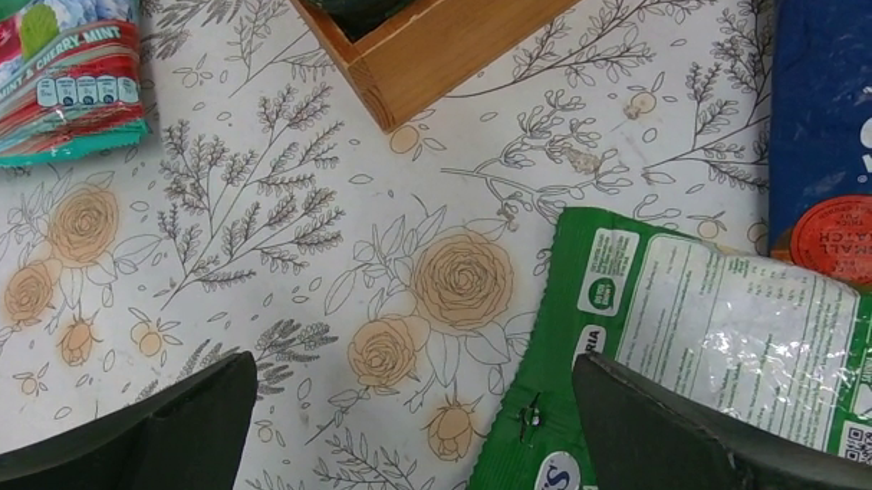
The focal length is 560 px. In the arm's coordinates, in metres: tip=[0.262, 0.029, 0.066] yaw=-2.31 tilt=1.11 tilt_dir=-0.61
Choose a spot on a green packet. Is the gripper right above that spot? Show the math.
Green packet: at (759, 338)
Where the gripper would land: (457, 384)
Offset right in the picture ≈ 0.094 m
Offset up in the picture ≈ 0.010 m
Picture right, in the arm's axes = (cos(yaw), sin(yaw)) = (cos(-2.31), sin(-2.31)) = (-0.674, -0.739)
Picture up, in the arm's axes = (-sin(yaw), cos(yaw)) = (0.739, -0.674)
Move = offset right × picture right + offset up × picture up = 0.094 × (-0.674, -0.739) + 0.010 × (0.739, -0.674) = (-0.056, -0.076) m
Goal = tip + move = (0.262, 0.029) + (-0.056, -0.076) = (0.206, -0.047) m
Length of the move = √((-0.056)² + (-0.076)²) = 0.094 m
Lined up (within 0.02 m)? 0.094 ≥ 0.02, so no
